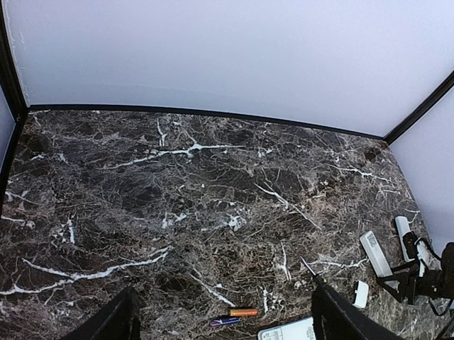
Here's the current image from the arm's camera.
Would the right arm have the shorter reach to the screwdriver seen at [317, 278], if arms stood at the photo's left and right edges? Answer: Yes
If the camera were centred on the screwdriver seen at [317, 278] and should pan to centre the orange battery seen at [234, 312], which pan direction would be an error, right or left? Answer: Right
